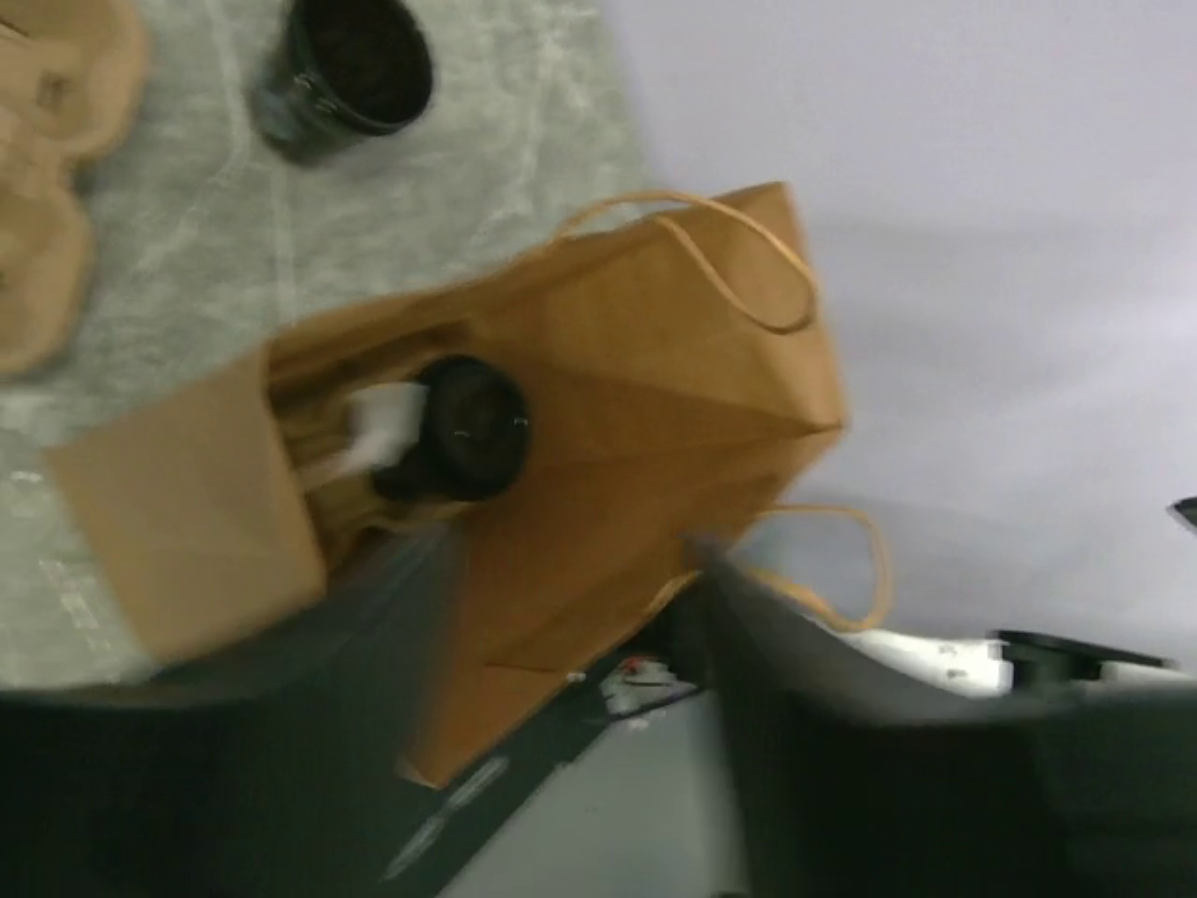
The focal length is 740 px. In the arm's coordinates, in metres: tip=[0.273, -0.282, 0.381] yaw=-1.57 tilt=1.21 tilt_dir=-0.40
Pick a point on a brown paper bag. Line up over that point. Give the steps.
Brown paper bag: pixel (679, 412)
Where the gripper would land: (110, 552)
Gap right in the picture ≈ 0.223 m
Gap up in the picture ≈ 0.085 m
Picture right, in the arm's axes = (cos(yaw), sin(yaw)) = (cos(-1.57), sin(-1.57)) = (0.001, -1.000)
Picture up, in the arm's axes = (-sin(yaw), cos(yaw)) = (1.000, 0.001)
Move = gap right · picture right + gap up · picture up = 0.223 · (0.001, -1.000) + 0.085 · (1.000, 0.001) = (0.085, -0.223) m
Target = tip + move = (0.273, -0.282) + (0.085, -0.223) = (0.358, -0.505) m
Length of the move = √(0.085² + (-0.223)²) = 0.239 m
Lined up to begin with (within 0.02 m)? 0.239 ≥ 0.02, so no
